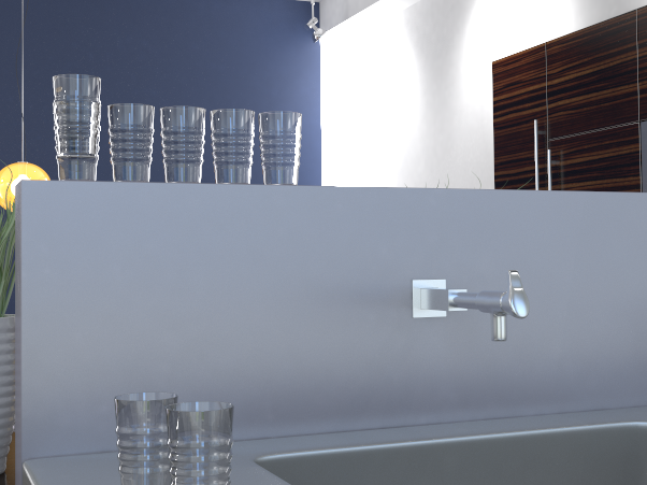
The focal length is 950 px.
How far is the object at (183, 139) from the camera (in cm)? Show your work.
Opposite edges: (183, 105), (183, 182)
Real size ≈ 11.9 cm
Apparent size = 182 - 105 = 77 px
Distance = focal length · real size / apparent size = 950 · 11.9 / 77 = 146.8 cm
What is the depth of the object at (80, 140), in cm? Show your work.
Opposite edges: (77, 98), (77, 180)
Real size ≈ 12.2 cm
Apparent size = 180 - 98 = 82 px
Distance = focal length · real size / apparent size = 950 · 12.2 / 82 = 141.3 cm
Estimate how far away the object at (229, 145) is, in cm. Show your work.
Opposite edges: (232, 108), (232, 183)
Real size ≈ 11.9 cm
Apparent size = 183 - 108 = 75 px
Distance = focal length · real size / apparent size = 950 · 11.9 / 75 = 150.7 cm
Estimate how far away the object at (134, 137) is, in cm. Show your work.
Opposite edges: (131, 103), (131, 181)
Real size ≈ 12.0 cm
Apparent size = 181 - 103 = 78 px
Distance = focal length · real size / apparent size = 950 · 12.0 / 78 = 146.2 cm
